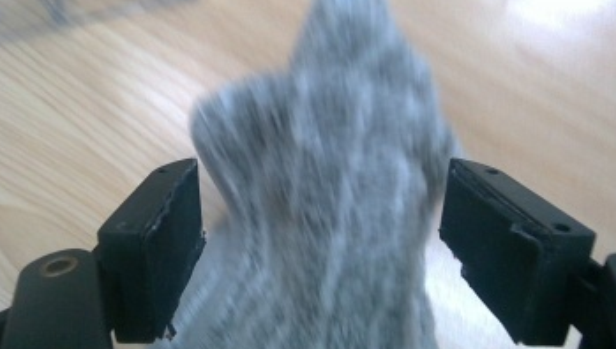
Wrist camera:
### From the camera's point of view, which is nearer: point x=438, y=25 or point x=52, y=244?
Point x=52, y=244

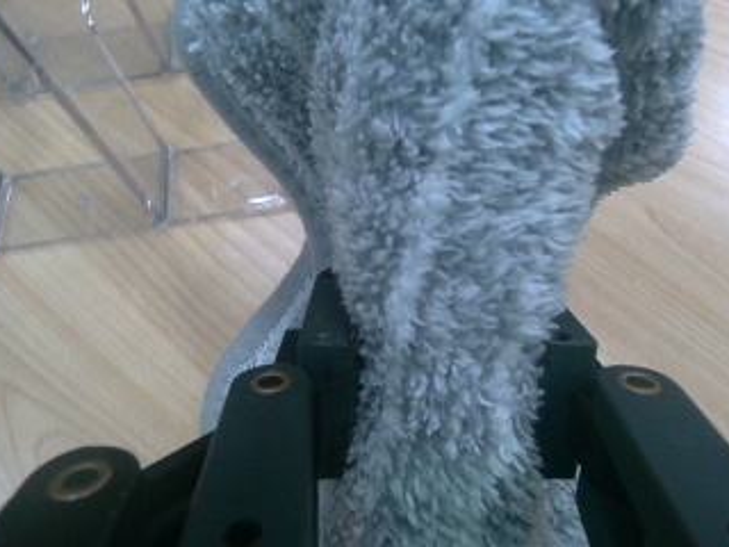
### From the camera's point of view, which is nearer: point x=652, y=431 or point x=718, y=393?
Point x=652, y=431

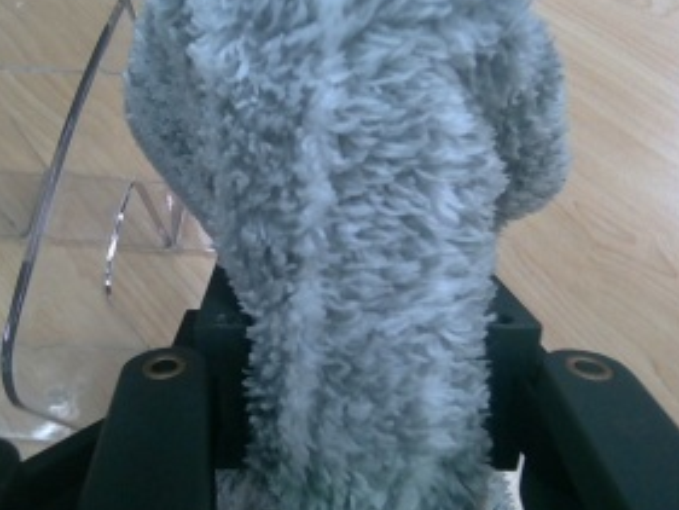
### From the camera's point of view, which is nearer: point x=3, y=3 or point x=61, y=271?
Point x=61, y=271

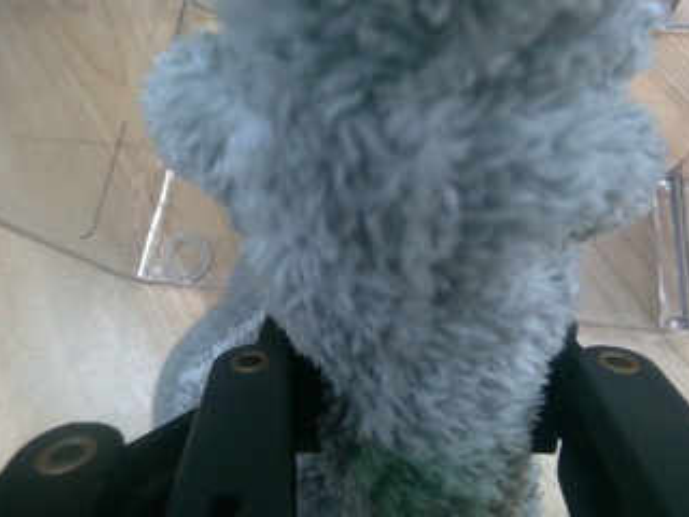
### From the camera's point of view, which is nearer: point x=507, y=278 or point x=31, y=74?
Point x=507, y=278

